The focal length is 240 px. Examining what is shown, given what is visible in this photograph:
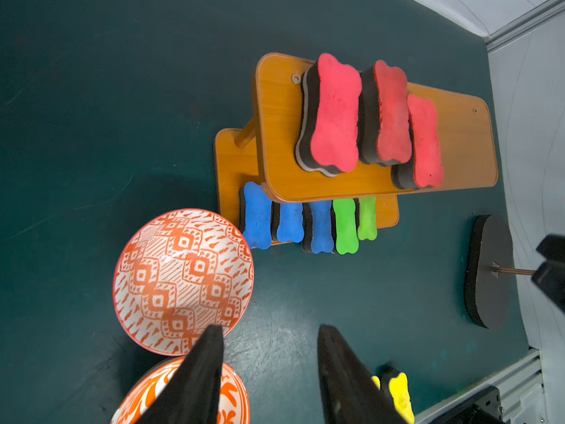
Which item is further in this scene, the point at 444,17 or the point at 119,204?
the point at 444,17

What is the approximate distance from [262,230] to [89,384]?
0.20 metres

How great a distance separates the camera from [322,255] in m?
0.34

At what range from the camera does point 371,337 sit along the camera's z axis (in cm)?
36.8

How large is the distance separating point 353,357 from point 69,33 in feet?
1.11

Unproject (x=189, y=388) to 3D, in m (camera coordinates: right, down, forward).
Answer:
(-0.025, 0.045, 0.064)

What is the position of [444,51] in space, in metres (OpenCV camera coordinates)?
(0.346, -0.324, 0.518)

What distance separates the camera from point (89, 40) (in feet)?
0.73

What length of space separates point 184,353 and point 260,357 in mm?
120

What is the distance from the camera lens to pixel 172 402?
0.06m

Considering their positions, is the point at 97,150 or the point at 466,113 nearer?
the point at 97,150

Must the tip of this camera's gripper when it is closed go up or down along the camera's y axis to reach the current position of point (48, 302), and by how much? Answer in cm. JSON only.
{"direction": "down", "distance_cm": 2.7}

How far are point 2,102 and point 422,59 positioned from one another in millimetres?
625

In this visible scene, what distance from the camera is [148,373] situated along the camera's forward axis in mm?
201

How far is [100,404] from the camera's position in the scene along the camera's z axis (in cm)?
21.3

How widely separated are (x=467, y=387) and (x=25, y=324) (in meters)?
0.66

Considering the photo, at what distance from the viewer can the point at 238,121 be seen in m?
0.29

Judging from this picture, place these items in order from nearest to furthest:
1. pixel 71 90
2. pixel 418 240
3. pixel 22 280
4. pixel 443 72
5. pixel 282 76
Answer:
pixel 282 76 < pixel 22 280 < pixel 71 90 < pixel 418 240 < pixel 443 72

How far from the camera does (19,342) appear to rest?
0.19 m

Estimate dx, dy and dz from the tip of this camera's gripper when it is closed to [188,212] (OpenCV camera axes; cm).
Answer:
(-7.9, -4.8, 10.9)

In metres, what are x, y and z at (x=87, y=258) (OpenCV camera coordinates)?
(-0.183, 0.041, 0.215)

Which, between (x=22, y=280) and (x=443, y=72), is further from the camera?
(x=443, y=72)

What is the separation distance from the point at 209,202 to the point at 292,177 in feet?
0.48

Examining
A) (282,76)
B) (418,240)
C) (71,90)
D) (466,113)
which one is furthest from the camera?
(418,240)

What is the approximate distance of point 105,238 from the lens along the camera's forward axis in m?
0.22

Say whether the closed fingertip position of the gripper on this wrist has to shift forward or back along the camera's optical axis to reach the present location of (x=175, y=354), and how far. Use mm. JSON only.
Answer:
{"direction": "forward", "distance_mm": 93}

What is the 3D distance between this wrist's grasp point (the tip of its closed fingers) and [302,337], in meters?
0.24
